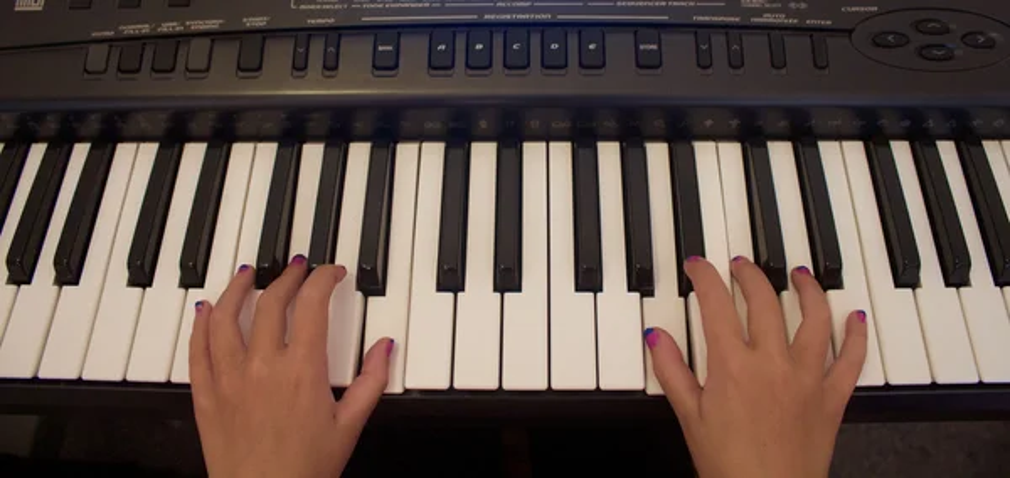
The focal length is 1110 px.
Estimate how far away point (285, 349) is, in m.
0.549
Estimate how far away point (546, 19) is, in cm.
57.8
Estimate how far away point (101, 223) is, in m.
0.599
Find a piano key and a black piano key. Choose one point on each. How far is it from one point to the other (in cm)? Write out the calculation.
Piano key: pixel (662, 260), depth: about 57.3 cm
Black piano key: pixel (637, 219), depth: about 57.8 cm
Gap in the image plane: about 2.4 cm
Depth gap = 57.8 - 57.3 = 0.5 cm
Straight-line distance = sqrt(gap in the image plane^2 + depth gap^2) = sqrt(2.4^2 + 0.5^2) = 2.5 cm
